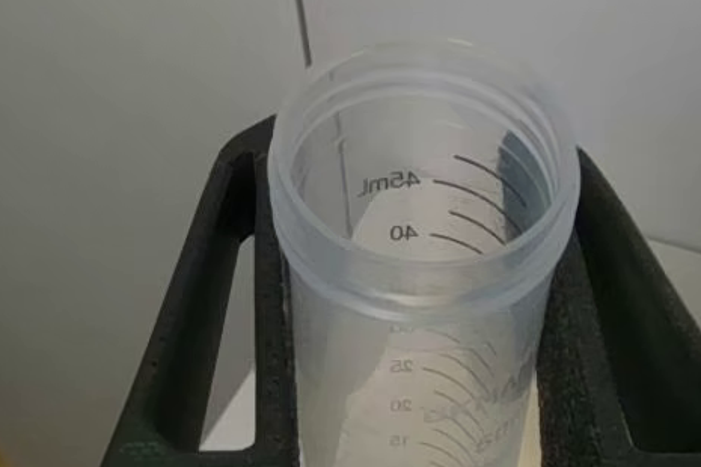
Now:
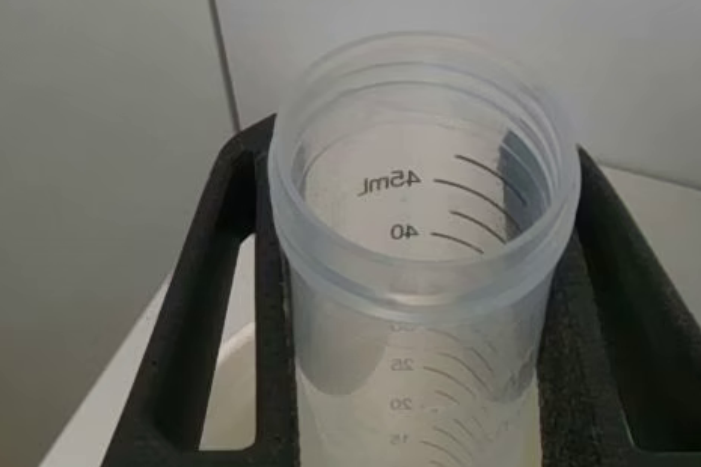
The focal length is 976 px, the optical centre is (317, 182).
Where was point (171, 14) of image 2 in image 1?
[267, 99]
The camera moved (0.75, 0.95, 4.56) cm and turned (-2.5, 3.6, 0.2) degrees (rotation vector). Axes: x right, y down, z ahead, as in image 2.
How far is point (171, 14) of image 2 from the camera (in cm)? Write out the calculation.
In image 1: (267, 99)
Lens distortion: small
With the camera's turn undone = (267, 99) rotated by (2.5, -3.6, -0.2) degrees = (204, 56)
Parallax in y = 56 - 14 = 42 px
Pixels from centre = 56 - 182 = -126 px
Depth = (focal length · move down - pixels from centre · move ahead) / parallax = (976 · 0.95 - (-126) · 4.56) / 42 = (927.2 - (-574.56)) / 42 = 1501.76 / 42 = 35.8 cm
